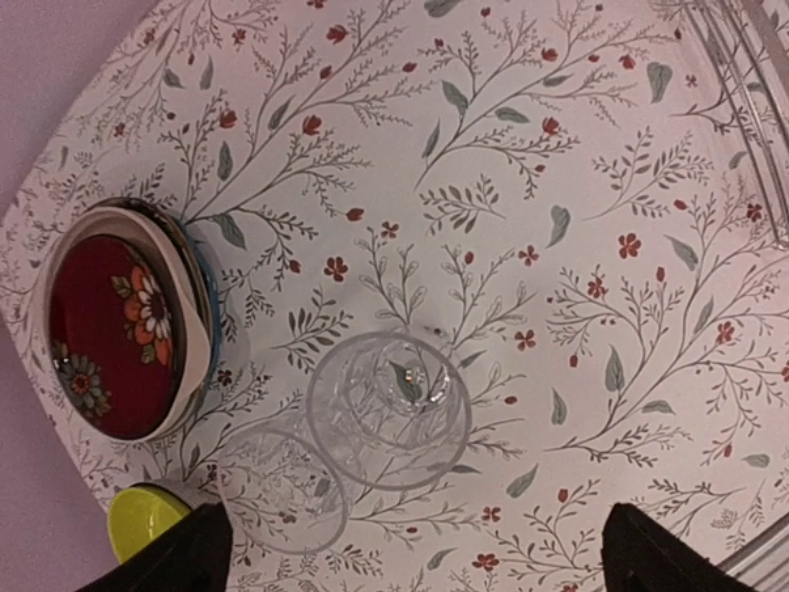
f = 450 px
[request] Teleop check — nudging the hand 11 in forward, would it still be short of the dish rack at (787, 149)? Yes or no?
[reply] No
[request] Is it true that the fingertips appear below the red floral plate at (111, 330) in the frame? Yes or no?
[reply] Yes
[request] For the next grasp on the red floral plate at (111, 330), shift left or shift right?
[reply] Left
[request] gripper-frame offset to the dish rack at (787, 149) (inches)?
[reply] 10.8 in right, then 3.6 in up, then 7.9 in forward
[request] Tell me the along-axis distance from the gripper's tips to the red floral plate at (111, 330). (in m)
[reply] 0.194 m
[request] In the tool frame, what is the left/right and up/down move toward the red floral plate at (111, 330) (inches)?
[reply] 9.3 in left, then 2.2 in down
